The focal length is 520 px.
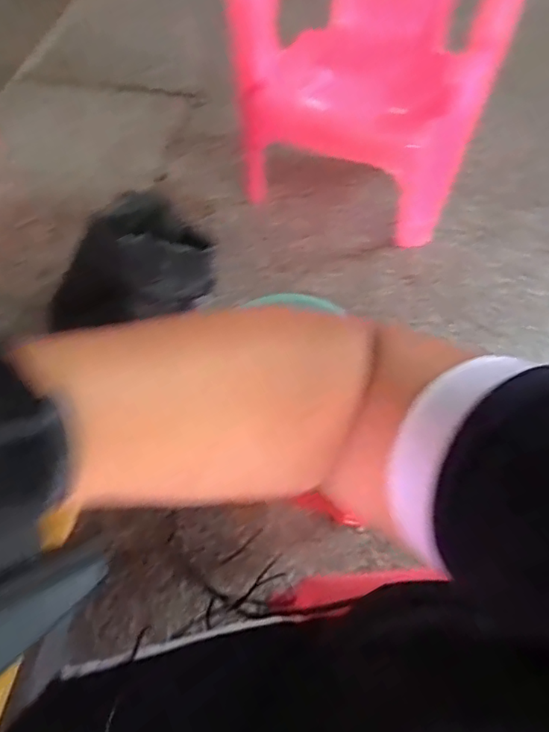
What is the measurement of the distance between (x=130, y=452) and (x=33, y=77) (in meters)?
1.913

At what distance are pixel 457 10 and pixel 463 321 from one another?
597 millimetres

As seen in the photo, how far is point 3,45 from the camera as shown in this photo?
1740 millimetres

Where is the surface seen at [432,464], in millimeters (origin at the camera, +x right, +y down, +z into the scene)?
(60, 37, 215)

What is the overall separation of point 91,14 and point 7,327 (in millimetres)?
1136

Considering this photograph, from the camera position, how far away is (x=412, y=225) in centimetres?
111.4

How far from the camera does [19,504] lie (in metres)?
0.135

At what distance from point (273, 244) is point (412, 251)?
0.319 meters

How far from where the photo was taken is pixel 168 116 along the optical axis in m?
1.305

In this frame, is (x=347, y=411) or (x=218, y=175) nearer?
(x=347, y=411)

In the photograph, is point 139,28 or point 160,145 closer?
point 160,145

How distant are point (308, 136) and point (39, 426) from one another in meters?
0.959

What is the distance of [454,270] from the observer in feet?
3.710

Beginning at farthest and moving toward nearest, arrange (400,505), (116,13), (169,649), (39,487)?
(116,13), (169,649), (400,505), (39,487)

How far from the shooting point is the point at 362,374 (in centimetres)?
23.7

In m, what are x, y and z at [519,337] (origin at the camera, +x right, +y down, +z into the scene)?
(0.487, -0.063, 1.083)

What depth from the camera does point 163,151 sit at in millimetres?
1290

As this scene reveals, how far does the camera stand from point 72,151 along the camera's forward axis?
4.322ft

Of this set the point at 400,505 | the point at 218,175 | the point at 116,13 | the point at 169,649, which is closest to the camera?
the point at 400,505

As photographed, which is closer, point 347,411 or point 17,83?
point 347,411

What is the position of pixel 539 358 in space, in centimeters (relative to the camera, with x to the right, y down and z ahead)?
(51.3, -2.1, 106.5)

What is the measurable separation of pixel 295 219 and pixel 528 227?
0.512 meters

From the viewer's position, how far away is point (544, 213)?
117.4 centimetres
